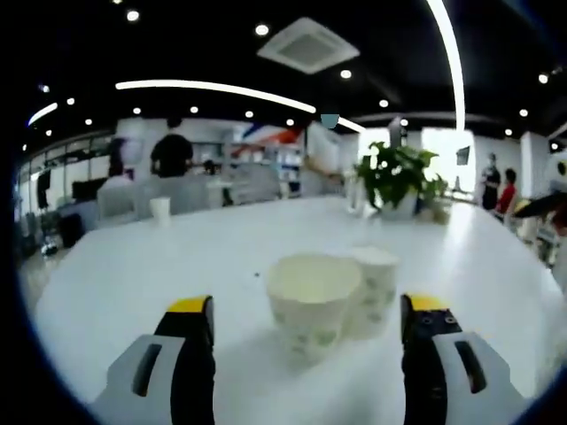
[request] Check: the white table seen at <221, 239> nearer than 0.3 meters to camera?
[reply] Nope
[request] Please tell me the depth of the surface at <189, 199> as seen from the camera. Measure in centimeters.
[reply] From where the picture was taken, the surface at <189, 199> is about 88.0 centimeters away.
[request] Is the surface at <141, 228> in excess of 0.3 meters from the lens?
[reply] Yep
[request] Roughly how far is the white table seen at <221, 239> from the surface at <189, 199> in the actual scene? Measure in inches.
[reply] The segment joining the white table seen at <221, 239> and the surface at <189, 199> has a length of 24.6 inches.
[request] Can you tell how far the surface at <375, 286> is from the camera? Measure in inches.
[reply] The camera sees the surface at <375, 286> at a depth of 5.9 inches.
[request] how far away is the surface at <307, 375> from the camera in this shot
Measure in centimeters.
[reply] The surface at <307, 375> is at a depth of 11.7 centimeters.
